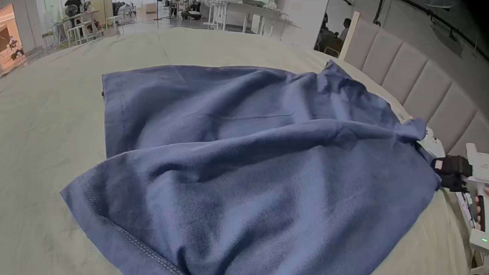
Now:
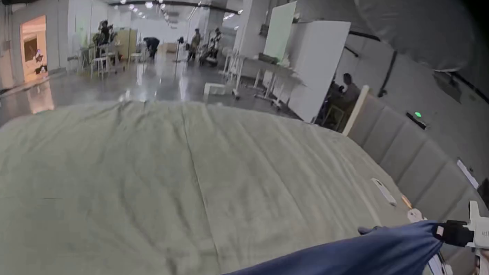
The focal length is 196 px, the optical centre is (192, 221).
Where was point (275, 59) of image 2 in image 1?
[261, 3]
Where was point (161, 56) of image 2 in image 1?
[141, 17]
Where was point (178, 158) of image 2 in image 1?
[149, 53]
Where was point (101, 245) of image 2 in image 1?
[47, 122]
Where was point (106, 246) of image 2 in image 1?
[52, 120]
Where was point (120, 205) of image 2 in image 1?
[77, 89]
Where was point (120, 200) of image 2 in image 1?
[78, 86]
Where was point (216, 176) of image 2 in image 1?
[192, 58]
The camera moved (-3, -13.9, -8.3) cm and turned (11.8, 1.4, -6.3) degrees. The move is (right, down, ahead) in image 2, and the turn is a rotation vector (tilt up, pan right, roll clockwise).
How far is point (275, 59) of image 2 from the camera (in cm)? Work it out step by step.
Match in image 1: (261, 3)
Lens distortion: too large to triangulate
Depth ≈ 248.9 cm
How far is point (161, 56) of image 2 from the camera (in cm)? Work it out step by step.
Match in image 1: (141, 17)
Lens distortion: too large to triangulate
Depth ≈ 521.9 cm
